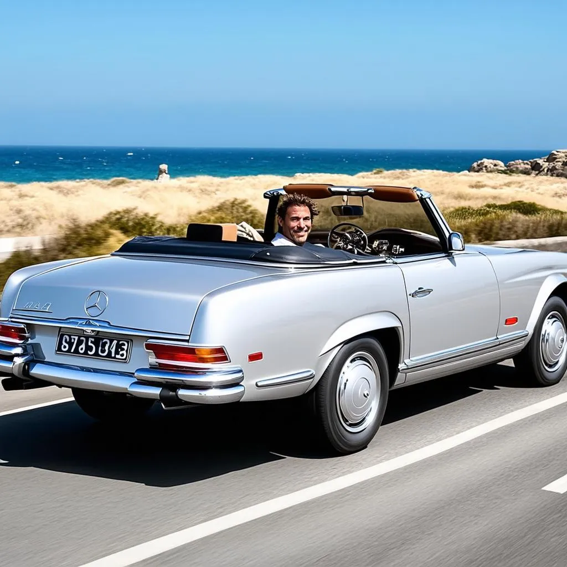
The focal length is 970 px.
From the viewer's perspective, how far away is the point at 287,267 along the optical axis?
5344mm

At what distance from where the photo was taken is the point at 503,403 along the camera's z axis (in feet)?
23.0

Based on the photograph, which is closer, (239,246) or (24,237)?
(239,246)

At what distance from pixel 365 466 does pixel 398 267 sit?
4.11 feet

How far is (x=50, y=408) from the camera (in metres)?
6.91

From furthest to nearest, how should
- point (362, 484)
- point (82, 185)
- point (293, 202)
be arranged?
point (82, 185)
point (293, 202)
point (362, 484)

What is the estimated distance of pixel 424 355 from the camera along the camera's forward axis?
607 cm

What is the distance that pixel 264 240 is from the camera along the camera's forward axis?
285 inches

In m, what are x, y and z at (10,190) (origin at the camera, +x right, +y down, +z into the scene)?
(-9.19, -3.13, 32.56)

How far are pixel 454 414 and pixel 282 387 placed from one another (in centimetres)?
205

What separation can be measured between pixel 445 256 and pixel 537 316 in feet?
4.06

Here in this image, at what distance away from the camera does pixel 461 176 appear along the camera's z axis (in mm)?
74625

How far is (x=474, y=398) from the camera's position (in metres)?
7.17

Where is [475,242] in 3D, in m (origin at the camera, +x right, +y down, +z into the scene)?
(3.64, -0.78, 18.30)

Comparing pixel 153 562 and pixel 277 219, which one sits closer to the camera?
pixel 153 562

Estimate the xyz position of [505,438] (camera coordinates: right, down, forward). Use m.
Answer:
(1.38, 0.97, 6.04)

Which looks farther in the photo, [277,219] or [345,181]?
[345,181]

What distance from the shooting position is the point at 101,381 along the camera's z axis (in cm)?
492

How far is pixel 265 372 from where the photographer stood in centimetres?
496

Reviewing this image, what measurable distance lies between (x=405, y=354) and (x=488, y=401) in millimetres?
1466

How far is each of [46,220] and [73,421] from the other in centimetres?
1403

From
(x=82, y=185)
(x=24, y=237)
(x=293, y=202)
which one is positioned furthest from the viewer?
(x=82, y=185)

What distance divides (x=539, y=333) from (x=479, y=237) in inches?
474
